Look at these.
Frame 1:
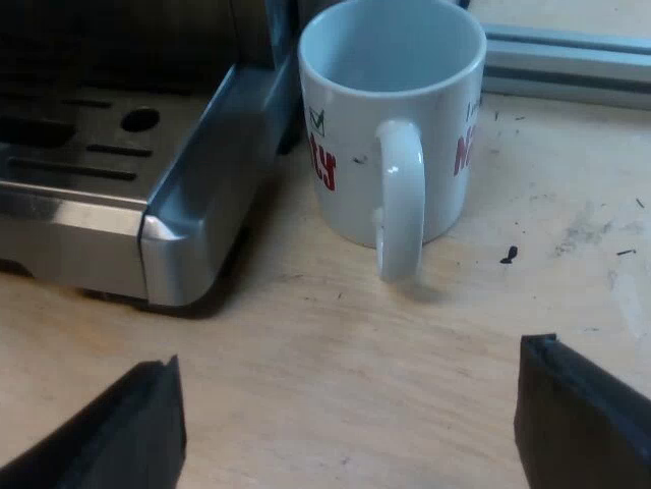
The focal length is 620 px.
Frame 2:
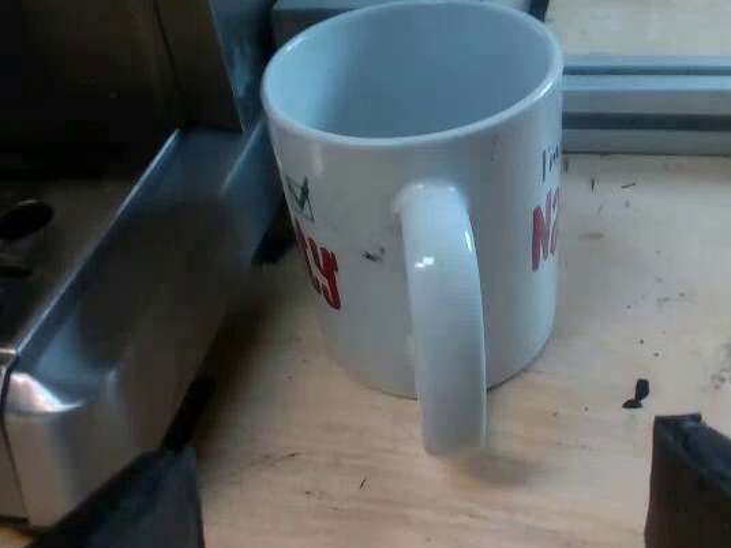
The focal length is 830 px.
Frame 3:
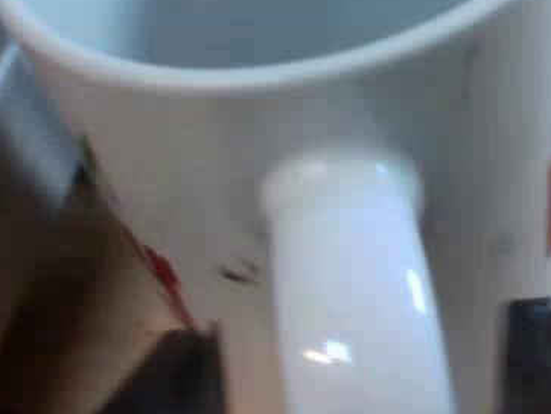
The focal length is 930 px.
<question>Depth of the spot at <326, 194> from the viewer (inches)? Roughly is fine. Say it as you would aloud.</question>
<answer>four inches</answer>
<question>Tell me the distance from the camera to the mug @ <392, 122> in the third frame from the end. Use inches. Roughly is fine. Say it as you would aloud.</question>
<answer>ten inches</answer>
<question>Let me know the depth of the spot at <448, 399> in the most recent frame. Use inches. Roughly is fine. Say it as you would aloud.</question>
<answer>four inches</answer>
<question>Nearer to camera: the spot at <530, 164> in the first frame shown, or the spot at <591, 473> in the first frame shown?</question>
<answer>the spot at <591, 473> in the first frame shown</answer>
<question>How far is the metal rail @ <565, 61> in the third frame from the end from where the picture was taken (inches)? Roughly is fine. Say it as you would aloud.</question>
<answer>fourteen inches</answer>
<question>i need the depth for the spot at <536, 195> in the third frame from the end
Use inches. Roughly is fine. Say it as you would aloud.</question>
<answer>thirteen inches</answer>
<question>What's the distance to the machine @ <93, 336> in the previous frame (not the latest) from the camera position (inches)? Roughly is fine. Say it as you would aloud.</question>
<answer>nine inches</answer>
